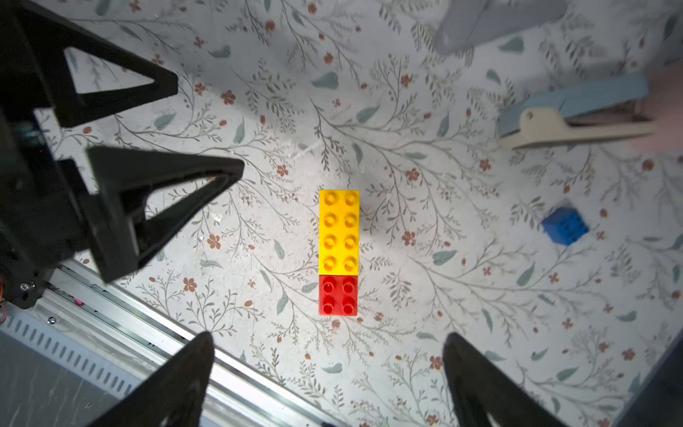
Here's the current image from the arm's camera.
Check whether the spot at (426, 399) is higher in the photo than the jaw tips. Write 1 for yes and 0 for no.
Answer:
0
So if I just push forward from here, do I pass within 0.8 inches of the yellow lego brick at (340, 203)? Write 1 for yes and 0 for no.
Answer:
1
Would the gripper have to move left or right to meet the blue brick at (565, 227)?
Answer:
right
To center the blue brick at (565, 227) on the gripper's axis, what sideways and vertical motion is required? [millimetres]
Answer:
right: 279 and down: 58
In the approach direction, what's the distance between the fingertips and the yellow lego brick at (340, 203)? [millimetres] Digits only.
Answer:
107
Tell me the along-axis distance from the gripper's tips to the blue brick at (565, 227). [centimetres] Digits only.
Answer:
18.6
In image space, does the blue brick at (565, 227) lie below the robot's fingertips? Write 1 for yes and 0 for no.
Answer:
0
